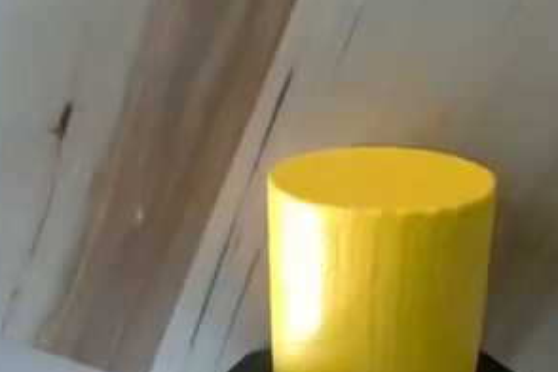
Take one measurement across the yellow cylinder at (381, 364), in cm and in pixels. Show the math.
Real size ≈ 2.8 cm
Endpoints: (272, 364), (477, 364)
Size in pixels = 477 − 272 = 205 px
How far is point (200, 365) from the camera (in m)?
0.117
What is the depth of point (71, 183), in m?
0.100
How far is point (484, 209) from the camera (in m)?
0.076
